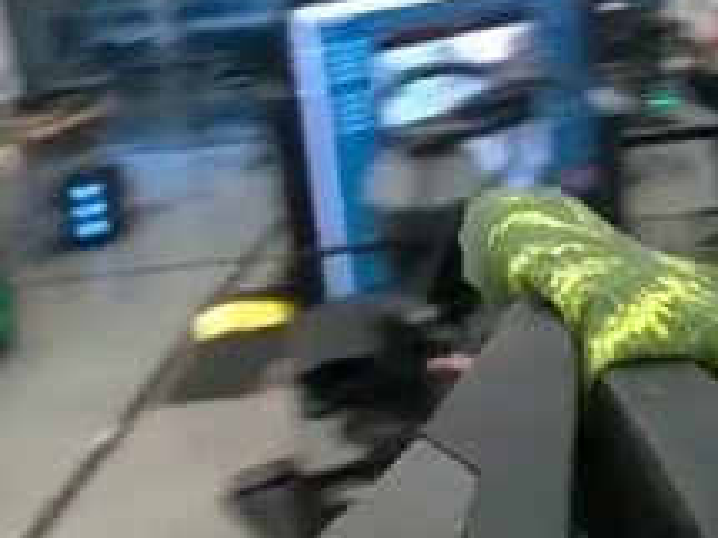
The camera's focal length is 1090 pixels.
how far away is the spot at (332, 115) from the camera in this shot 1.430 m
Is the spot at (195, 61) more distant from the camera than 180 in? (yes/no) yes
